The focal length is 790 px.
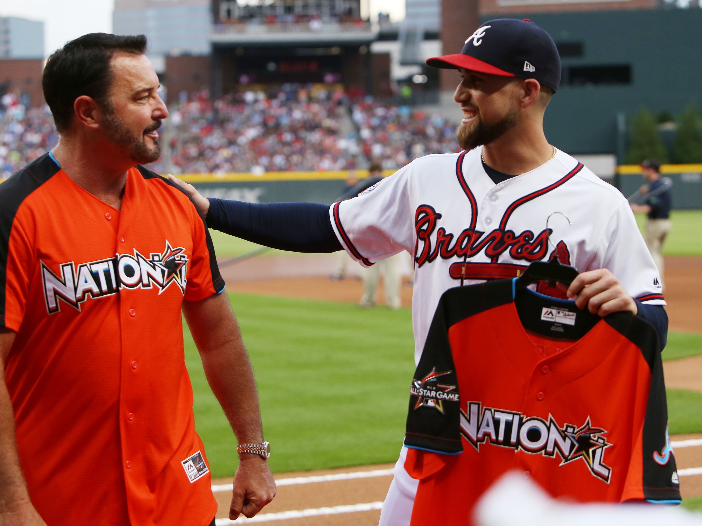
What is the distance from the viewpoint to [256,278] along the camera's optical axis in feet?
59.4

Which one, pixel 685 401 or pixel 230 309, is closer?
pixel 230 309

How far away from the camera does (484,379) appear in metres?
2.31

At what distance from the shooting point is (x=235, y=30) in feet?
174

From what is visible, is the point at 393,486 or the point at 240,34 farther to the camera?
the point at 240,34

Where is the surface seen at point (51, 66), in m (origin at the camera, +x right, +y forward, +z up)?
(-0.94, 2.47, 0.62)

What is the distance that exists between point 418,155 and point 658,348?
3976 cm

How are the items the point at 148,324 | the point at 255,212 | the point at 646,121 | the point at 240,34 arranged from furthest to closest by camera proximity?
the point at 240,34
the point at 646,121
the point at 255,212
the point at 148,324

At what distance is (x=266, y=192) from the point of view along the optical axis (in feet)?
108

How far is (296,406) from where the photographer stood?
7324mm

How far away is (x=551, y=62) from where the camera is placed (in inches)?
100

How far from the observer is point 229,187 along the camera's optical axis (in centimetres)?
3274

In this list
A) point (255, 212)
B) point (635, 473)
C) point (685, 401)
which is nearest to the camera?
point (635, 473)

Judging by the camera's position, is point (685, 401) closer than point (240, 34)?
Yes

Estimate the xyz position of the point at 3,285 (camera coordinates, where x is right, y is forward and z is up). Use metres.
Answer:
(-0.97, 2.20, -0.06)

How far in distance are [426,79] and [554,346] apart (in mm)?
64611

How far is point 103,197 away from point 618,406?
167 cm

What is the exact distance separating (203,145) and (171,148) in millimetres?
1712

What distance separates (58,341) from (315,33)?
5345 centimetres

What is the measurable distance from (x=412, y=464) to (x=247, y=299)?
12.3 m

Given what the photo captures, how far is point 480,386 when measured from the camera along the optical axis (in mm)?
2317

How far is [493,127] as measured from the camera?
2493mm

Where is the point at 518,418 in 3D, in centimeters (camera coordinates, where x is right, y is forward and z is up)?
(48, 227, -45)
